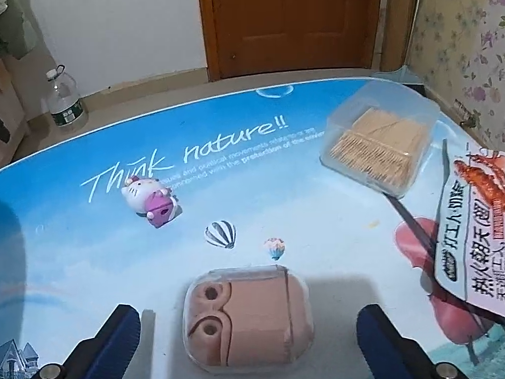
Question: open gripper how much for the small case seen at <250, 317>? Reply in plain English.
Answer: In reality, the small case seen at <250, 317> is 47 millimetres wide.

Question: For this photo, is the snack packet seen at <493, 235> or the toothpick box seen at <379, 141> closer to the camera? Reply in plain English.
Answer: Of the snack packet seen at <493, 235> and the toothpick box seen at <379, 141>, nearest the camera position is the snack packet.

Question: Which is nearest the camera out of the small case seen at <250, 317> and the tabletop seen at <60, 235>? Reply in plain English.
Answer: Of the tabletop seen at <60, 235> and the small case seen at <250, 317>, the one nearer the lens is the small case.

